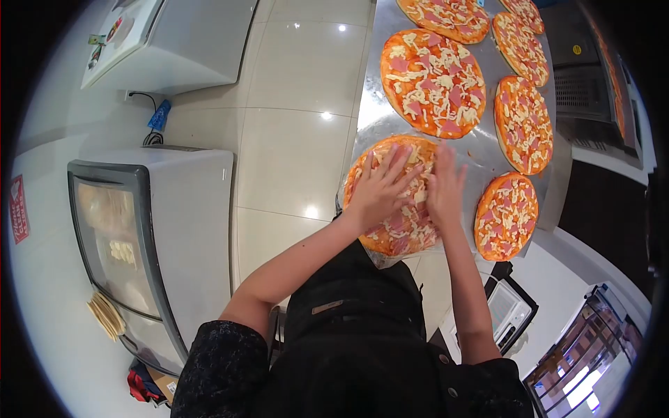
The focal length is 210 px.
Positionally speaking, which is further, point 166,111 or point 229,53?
point 166,111

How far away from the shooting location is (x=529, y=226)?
42.4 centimetres

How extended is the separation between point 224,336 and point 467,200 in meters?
0.512

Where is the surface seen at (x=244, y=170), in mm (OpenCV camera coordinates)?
(-556, -306, 1175)

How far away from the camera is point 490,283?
3.521 ft

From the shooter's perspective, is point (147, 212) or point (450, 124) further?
point (147, 212)

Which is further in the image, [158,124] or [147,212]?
[158,124]

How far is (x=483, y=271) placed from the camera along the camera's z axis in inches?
46.90

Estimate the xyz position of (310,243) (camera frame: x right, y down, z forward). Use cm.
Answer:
(-4.2, 3.5, 33.6)

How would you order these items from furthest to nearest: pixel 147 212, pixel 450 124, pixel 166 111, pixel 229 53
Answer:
pixel 166 111, pixel 229 53, pixel 147 212, pixel 450 124

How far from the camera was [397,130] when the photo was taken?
375 mm

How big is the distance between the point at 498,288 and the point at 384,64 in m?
1.235

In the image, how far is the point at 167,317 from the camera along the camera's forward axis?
619 millimetres

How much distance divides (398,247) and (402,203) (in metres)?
0.109

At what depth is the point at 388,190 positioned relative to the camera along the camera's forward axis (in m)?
0.370

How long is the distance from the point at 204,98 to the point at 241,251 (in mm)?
1075

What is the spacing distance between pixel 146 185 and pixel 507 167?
998 millimetres

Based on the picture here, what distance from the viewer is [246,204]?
125.3cm

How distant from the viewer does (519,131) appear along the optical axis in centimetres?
34.5

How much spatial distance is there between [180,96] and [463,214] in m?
1.665

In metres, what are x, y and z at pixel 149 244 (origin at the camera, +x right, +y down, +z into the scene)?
(-0.631, 0.077, 0.508)

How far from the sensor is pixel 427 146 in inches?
14.69

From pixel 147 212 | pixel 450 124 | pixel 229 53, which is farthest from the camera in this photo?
pixel 229 53
